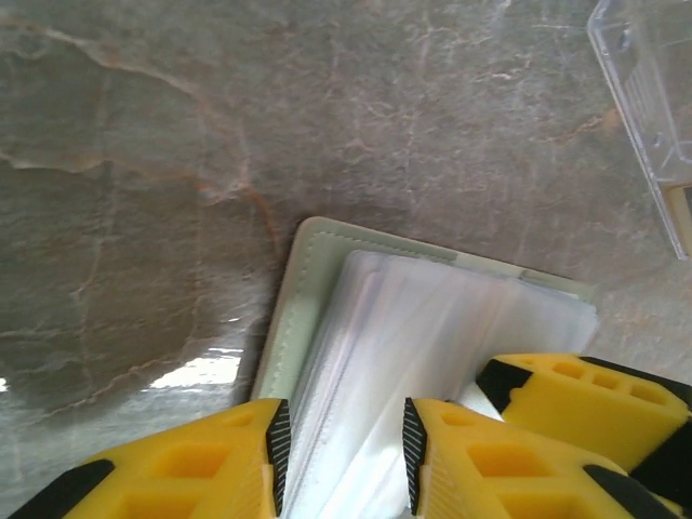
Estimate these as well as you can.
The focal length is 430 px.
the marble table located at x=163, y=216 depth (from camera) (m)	0.09
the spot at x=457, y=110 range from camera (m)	0.12
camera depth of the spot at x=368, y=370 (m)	0.13
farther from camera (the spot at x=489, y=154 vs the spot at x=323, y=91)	spot at x=489, y=154
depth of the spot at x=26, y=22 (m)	0.07
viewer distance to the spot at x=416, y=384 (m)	0.14
